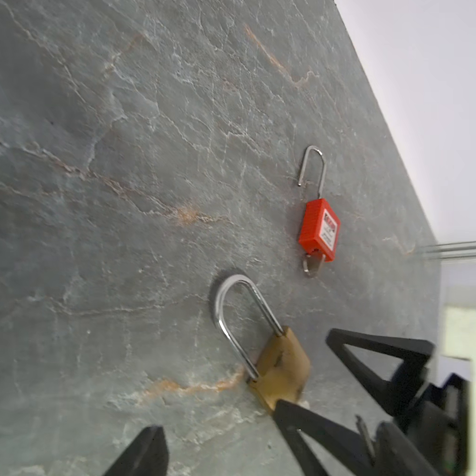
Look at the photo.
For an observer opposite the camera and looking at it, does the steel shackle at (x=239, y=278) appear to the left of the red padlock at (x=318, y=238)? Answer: no
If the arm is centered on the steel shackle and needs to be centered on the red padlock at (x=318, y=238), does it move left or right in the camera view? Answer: right
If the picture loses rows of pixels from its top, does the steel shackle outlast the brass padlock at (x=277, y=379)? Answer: no
